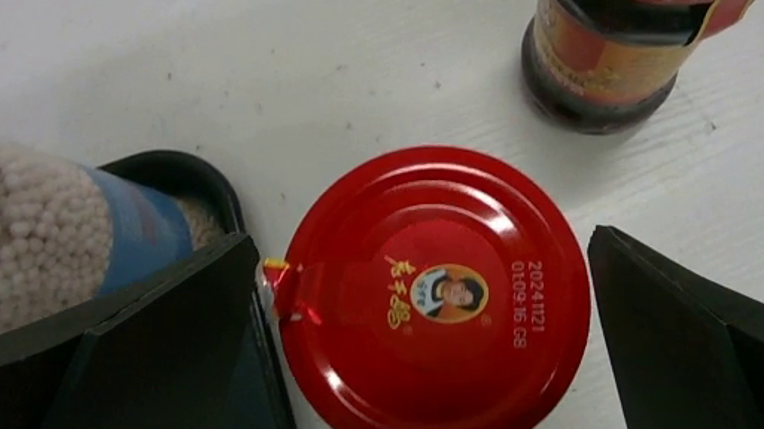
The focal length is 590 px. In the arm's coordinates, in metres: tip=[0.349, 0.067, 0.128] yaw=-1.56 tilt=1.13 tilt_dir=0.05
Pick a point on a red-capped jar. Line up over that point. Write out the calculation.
Red-capped jar: pixel (435, 300)
Spot straight below the gripper: (420, 243)
Error right in the picture ≈ 0.007 m
Error up in the picture ≈ -0.015 m
Picture right, in the arm's axes = (cos(yaw), sin(yaw)) = (cos(-1.56), sin(-1.56)) = (0.011, -1.000)
Picture up, in the arm's axes = (-sin(yaw), cos(yaw)) = (1.000, 0.011)
Move = error right × picture right + error up × picture up = 0.007 × (0.011, -1.000) + (-0.015) × (1.000, 0.011) = (-0.015, -0.007) m
New position = tip + move = (0.349, 0.067) + (-0.015, -0.007) = (0.334, 0.060) m
Distance to move = √((-0.015)² + (-0.007)²) = 0.017 m
Lined up before moving (within 0.02 m)? 0.017 < 0.02, so yes
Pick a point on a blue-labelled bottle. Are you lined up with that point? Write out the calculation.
Blue-labelled bottle: pixel (66, 230)
Spot straight below the gripper: (420, 243)
Error right in the picture ≈ -0.096 m
Error up in the picture ≈ 0.006 m
Picture right, in the arm's axes = (cos(yaw), sin(yaw)) = (cos(-1.56), sin(-1.56)) = (0.011, -1.000)
Picture up, in the arm's axes = (-sin(yaw), cos(yaw)) = (1.000, 0.011)
Move = error right × picture right + error up × picture up = -0.096 × (0.011, -1.000) + 0.006 × (1.000, 0.011) = (0.005, 0.096) m
New position = tip + move = (0.349, 0.067) + (0.005, 0.096) = (0.354, 0.163) m
Distance to move = √(0.005² + 0.096²) = 0.096 m
Lined up (within 0.02 m)? 0.096 ≥ 0.02, so no
